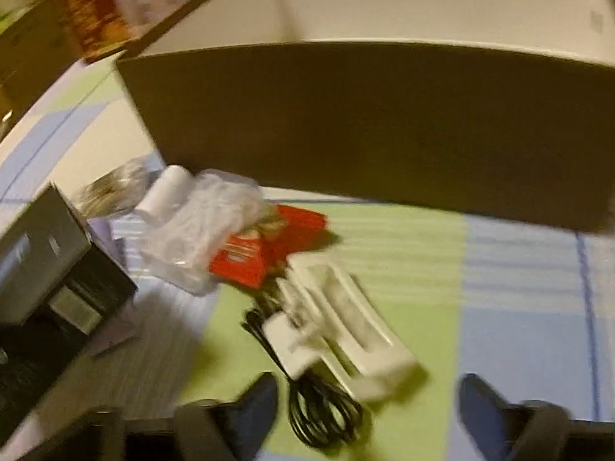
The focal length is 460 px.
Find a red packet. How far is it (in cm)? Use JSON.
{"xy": [251, 254], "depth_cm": 26.1}
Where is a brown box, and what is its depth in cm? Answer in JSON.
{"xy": [479, 77], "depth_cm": 20.7}
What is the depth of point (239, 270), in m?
0.263
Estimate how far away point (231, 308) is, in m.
0.273
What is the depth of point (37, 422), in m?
0.234
